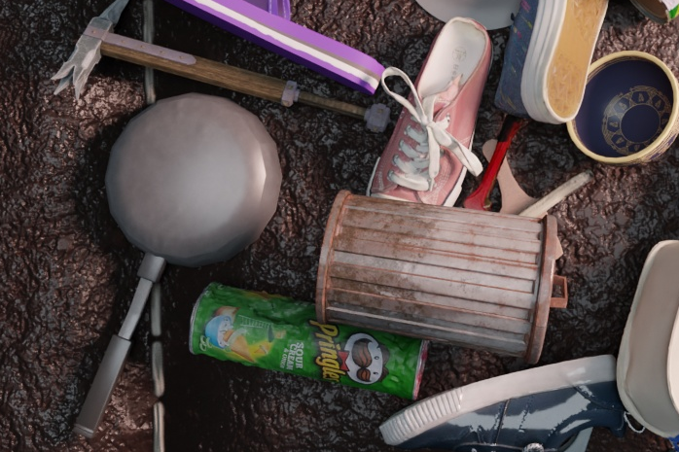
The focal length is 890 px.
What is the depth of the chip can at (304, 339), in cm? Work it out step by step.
Opposite edges: (191, 315), (424, 364)
Real span parallel to the image plane ≈ 22.7 cm
Apparent span = √((424 − 191)² + (364 − 315)²) = 238 px
Depth = focal length × real span / apparent span = 890 × 22.7 / 238 = 84.9 cm
